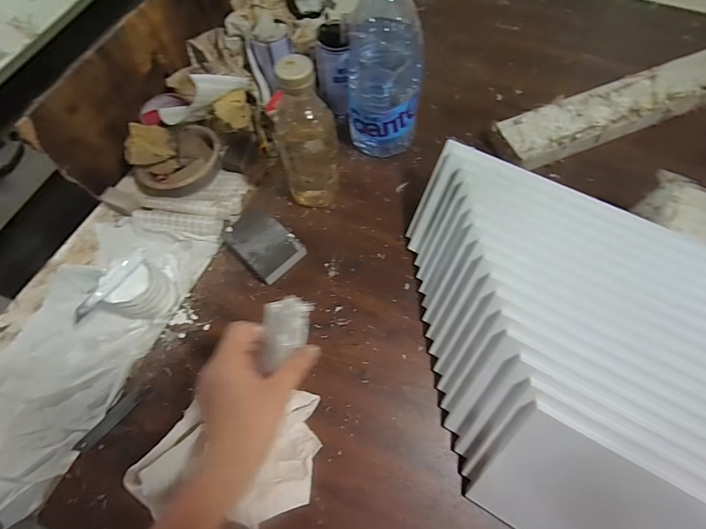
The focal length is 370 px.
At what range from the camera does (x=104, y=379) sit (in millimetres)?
466

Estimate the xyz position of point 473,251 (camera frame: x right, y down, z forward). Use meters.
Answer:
(0.134, -0.014, 0.406)

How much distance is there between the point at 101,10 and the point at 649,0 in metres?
1.19

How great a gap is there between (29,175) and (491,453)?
1.64 meters

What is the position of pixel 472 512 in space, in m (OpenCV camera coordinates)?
(0.127, 0.263, 0.389)

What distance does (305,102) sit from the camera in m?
0.41

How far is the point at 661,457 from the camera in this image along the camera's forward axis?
0.33 metres

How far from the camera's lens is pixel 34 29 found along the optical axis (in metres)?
0.79

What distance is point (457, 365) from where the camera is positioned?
1.372ft

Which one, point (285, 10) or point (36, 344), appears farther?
point (285, 10)

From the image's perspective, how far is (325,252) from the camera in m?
0.52

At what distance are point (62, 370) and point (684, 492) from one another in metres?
0.67

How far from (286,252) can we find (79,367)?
0.990 ft

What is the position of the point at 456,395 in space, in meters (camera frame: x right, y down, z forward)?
(0.117, 0.149, 0.417)

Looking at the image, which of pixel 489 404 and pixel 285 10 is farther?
pixel 285 10

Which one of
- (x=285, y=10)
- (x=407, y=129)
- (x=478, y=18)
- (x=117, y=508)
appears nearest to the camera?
(x=117, y=508)

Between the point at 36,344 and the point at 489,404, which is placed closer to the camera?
the point at 489,404

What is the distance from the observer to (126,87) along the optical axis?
1.907 ft

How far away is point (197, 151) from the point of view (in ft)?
1.91

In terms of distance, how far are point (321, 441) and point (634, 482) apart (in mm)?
300

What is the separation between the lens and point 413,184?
570 millimetres

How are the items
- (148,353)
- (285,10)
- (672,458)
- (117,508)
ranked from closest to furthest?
(672,458)
(117,508)
(148,353)
(285,10)

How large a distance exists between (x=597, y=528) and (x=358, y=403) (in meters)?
0.26
